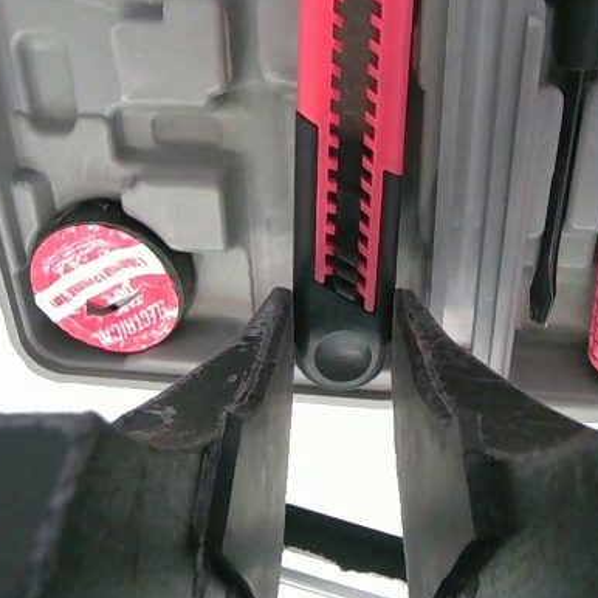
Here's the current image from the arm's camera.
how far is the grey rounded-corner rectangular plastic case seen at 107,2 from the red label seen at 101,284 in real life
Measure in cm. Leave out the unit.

7.4

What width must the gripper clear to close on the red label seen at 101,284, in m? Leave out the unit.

0.042

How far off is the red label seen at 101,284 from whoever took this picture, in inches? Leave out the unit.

6.6

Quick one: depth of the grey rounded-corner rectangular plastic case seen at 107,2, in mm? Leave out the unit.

143

